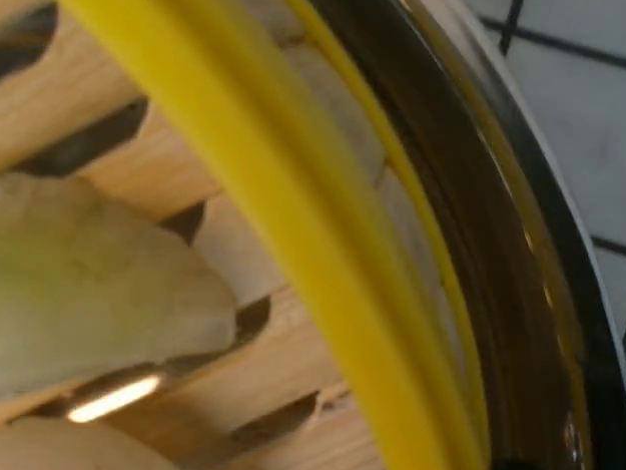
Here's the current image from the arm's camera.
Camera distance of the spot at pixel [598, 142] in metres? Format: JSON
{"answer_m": 0.196}
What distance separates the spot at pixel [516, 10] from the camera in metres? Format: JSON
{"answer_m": 0.201}
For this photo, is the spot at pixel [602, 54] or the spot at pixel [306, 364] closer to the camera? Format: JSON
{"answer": "spot at pixel [306, 364]"}
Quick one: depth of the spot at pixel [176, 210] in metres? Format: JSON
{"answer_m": 0.099}
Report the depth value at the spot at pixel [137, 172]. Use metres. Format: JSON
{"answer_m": 0.098}
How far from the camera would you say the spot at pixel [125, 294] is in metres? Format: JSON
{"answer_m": 0.098}
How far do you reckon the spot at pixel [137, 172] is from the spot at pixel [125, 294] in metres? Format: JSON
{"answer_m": 0.013}
